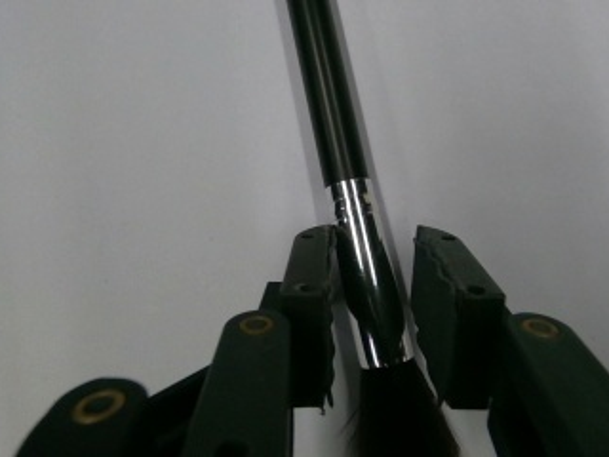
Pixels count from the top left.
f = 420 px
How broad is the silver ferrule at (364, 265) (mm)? 11mm.
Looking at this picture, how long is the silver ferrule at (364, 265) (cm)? 4.1cm.
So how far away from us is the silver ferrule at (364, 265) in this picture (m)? 0.091m.
